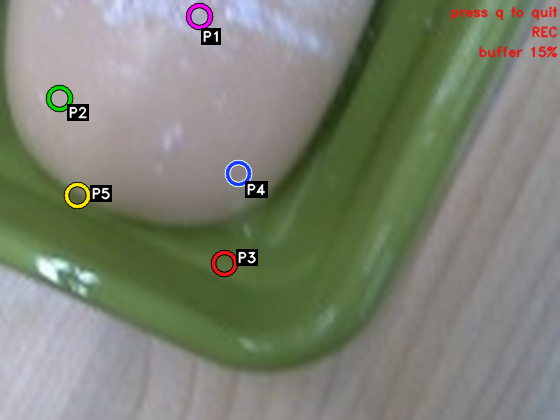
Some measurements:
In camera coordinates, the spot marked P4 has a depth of 12.8cm.
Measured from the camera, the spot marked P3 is 14.2cm away.
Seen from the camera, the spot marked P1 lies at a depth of 12.0cm.
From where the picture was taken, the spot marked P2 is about 12.5cm away.
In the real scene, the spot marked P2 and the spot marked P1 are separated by 2.6cm, point to point.
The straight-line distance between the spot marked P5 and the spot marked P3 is 3.0cm.
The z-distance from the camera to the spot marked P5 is 14.1cm.
